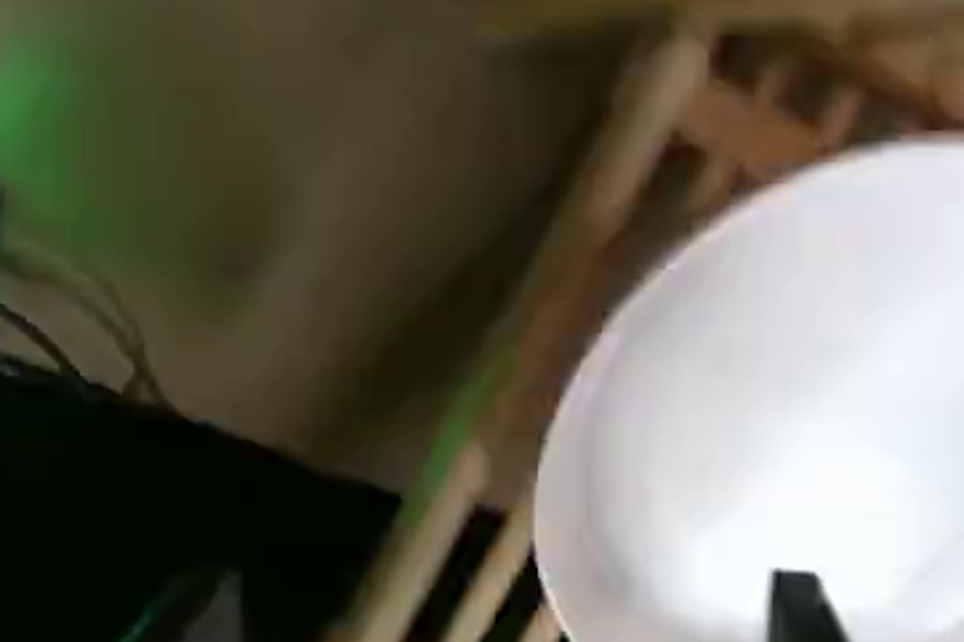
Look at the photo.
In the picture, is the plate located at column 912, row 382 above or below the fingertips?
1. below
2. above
2
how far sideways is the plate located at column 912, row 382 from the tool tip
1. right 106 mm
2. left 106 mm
1
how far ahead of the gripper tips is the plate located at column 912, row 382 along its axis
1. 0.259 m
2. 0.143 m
2
